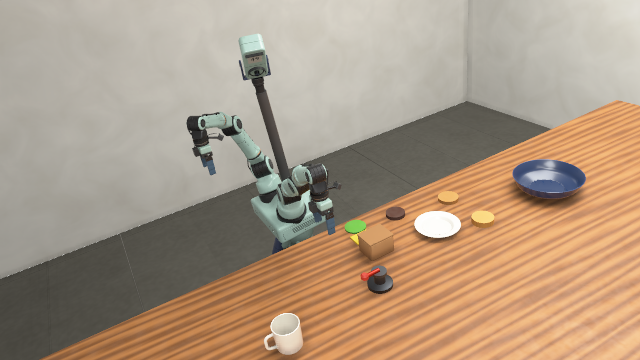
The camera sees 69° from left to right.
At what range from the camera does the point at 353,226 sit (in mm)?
2171

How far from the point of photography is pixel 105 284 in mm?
3570

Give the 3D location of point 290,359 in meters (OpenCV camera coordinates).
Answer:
(-0.099, 0.604, 1.581)

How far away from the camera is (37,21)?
129.68 inches

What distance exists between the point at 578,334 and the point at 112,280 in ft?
10.541

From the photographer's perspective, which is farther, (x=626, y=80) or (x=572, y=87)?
(x=572, y=87)

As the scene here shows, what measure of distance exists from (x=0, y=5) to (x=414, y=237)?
123.50 inches

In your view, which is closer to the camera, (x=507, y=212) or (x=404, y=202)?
(x=507, y=212)

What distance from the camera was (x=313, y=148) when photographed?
483.4 centimetres

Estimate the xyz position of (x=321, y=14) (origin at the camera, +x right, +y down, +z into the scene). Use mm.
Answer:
(14, -1521, 4315)

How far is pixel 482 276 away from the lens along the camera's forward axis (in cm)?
179.0

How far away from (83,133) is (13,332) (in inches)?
59.79

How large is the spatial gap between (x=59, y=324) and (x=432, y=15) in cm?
437.9

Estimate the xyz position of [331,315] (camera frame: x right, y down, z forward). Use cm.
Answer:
(4.2, 49.8, 172.6)

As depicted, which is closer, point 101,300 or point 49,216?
point 101,300

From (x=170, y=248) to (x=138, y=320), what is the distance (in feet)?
6.822

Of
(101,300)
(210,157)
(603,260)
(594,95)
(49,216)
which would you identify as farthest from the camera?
(594,95)

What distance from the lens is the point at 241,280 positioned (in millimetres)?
1966

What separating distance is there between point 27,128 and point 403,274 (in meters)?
3.108

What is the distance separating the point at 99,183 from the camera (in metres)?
3.921

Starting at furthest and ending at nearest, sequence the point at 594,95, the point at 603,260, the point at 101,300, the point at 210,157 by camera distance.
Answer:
the point at 594,95 > the point at 101,300 > the point at 210,157 > the point at 603,260

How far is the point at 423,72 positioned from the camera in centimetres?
516.1

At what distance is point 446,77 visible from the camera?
5.352 meters
